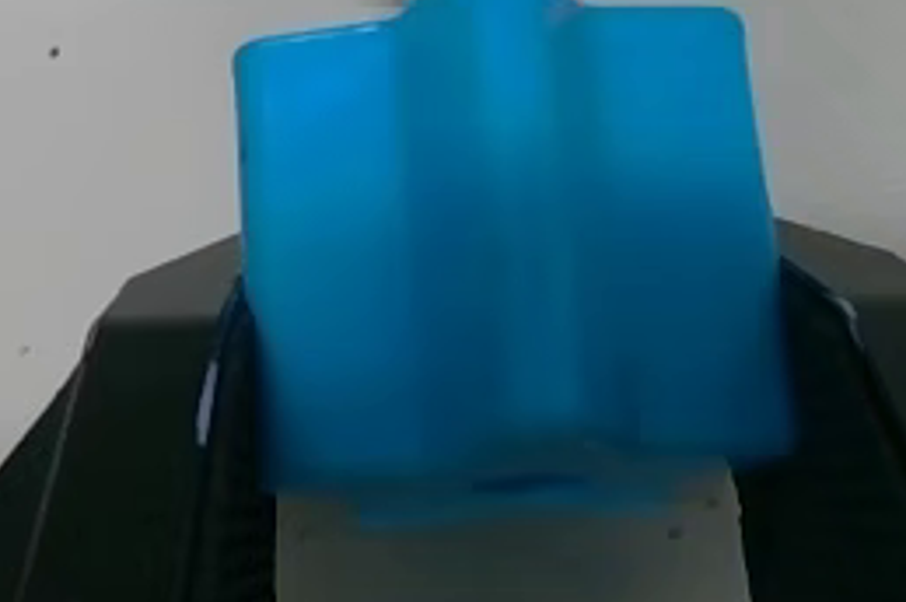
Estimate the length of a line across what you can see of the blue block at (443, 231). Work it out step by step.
Physical size ≈ 3.1 cm
Edge pixels: (246, 252), (768, 199)
Size in the image = √((768 - 246)² + (252 - 199)²) = 525 px
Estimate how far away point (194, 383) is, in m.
0.07
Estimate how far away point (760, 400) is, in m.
0.08
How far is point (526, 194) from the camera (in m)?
0.07
